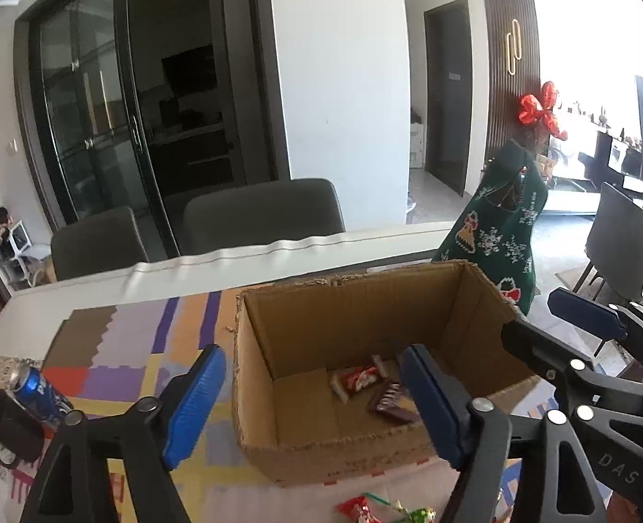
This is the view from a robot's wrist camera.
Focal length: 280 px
Prompt: Which is further off, the point at <416, 184> or the red snack packet near <359, 379>?
Response: The point at <416, 184>.

Prompt: When you look at this picture and think about how far things are from the camera, which would you say is nearer, the point at <437, 492> or the point at <239, 157>?
Response: The point at <437, 492>.

Prompt: Quick one: depth of the point at <181, 471> (metres)?
Response: 0.23m.

Prompt: Which is closest to the camera between the open cardboard box near <308, 324> and the point at <434, 134>?
Response: The open cardboard box near <308, 324>.

Prompt: Work out how far the point at <358, 186> is from the camera's viewpoint. Use metres.
Response: 1.39m.

Prompt: Depth of the point at <170, 143> from the viewer (metres)?
Response: 2.76m.

